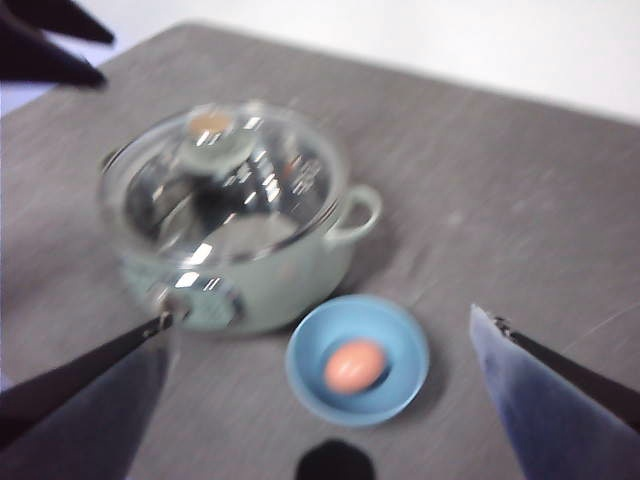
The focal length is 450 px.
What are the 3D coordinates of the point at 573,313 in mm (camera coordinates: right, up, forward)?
(256, -78, 473)

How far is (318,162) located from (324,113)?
0.302m

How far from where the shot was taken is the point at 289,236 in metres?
0.381

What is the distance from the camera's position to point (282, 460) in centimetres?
38.9

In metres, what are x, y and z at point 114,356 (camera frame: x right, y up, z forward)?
(-0.047, -0.026, 0.099)

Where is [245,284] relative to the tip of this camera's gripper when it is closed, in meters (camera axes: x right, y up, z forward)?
(-0.070, -0.013, 0.250)

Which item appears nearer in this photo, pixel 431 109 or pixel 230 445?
pixel 230 445

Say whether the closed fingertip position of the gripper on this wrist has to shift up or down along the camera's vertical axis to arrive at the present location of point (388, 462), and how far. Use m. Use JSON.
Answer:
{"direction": "down", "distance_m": 0.164}

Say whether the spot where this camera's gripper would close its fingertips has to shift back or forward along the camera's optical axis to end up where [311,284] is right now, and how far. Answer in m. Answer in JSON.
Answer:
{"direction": "forward", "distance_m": 0.293}

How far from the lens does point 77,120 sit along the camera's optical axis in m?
0.747

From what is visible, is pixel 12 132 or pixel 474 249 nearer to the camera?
pixel 474 249

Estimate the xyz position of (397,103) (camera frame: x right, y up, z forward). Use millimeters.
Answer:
(115, 224, 748)

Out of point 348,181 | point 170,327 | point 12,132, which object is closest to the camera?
point 170,327

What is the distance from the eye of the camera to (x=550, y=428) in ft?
0.320

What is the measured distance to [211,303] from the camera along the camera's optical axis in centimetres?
38.9

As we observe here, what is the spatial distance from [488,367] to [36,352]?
49.2 centimetres

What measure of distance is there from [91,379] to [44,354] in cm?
45.5

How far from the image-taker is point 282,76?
0.823 m

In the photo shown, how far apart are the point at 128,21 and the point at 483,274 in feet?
3.348

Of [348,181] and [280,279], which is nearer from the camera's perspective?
[280,279]

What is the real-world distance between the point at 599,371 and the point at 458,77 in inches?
21.49

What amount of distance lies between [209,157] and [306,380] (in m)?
0.218

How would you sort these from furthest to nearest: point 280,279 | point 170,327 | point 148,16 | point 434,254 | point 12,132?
point 148,16
point 12,132
point 434,254
point 280,279
point 170,327

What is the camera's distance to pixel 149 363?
11.1 cm

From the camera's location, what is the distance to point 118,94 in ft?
2.624

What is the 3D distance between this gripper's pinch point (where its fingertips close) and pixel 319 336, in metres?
0.306

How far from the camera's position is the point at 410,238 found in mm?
552
